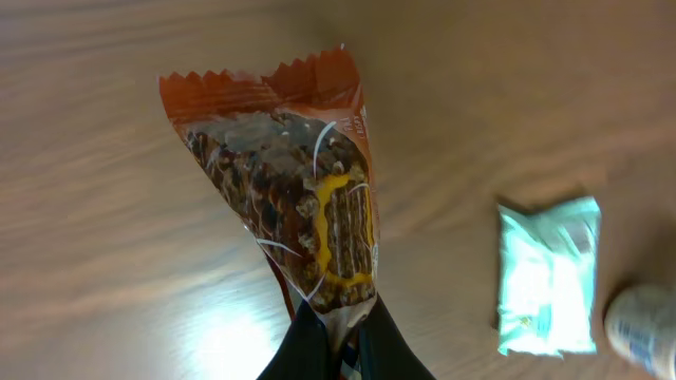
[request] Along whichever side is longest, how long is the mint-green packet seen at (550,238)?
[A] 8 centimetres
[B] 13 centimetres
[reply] B
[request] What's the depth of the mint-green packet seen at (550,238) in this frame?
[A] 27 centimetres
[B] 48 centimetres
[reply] A
